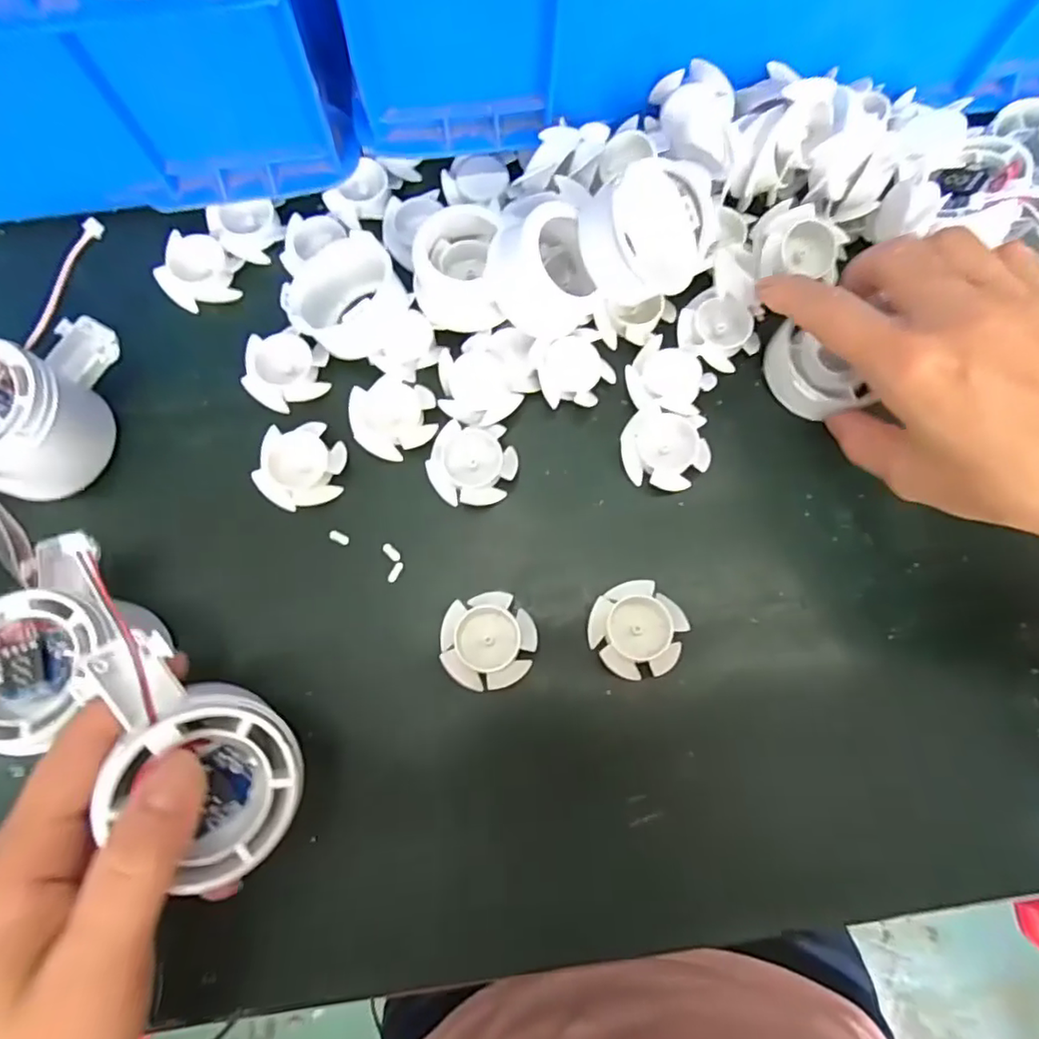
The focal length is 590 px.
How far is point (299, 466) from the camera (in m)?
0.272
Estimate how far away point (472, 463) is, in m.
0.272
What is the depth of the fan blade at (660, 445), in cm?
27.9
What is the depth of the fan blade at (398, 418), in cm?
28.3
